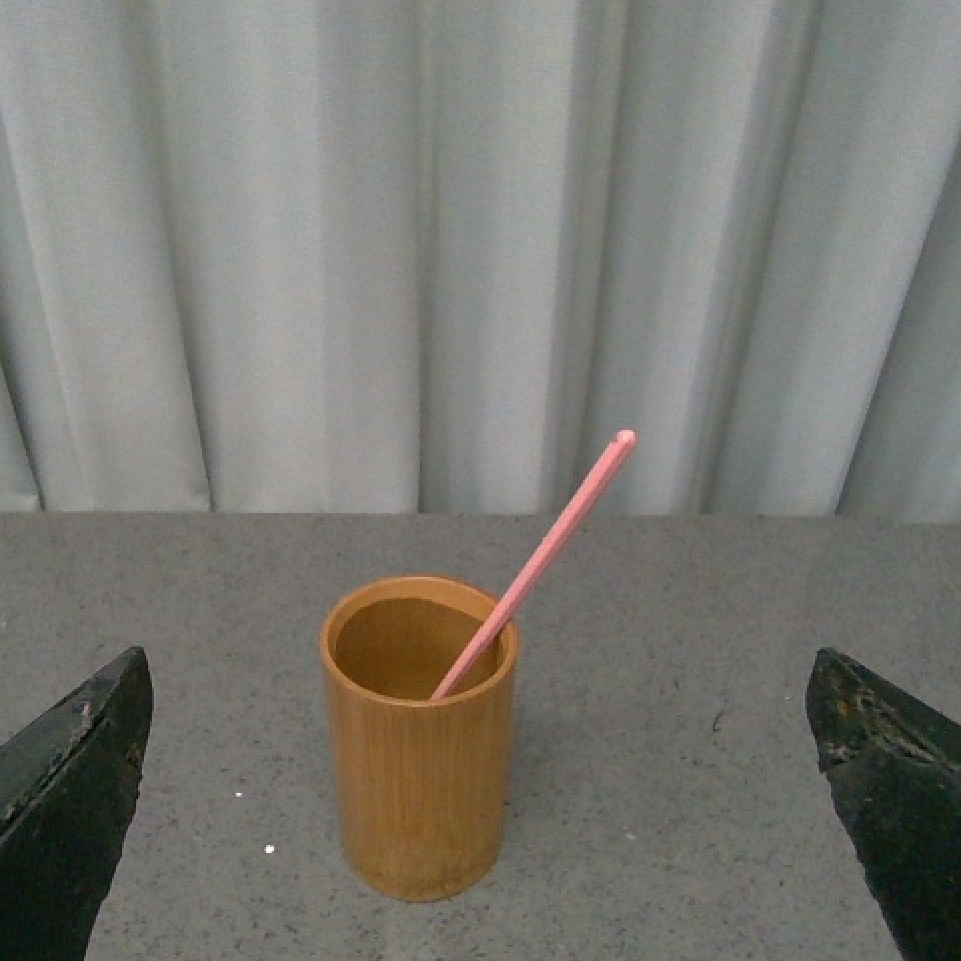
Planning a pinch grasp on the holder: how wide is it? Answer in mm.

74 millimeters

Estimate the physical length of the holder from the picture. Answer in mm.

148 millimeters

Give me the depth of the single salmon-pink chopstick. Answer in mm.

318 millimeters

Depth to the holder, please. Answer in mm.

316 millimeters

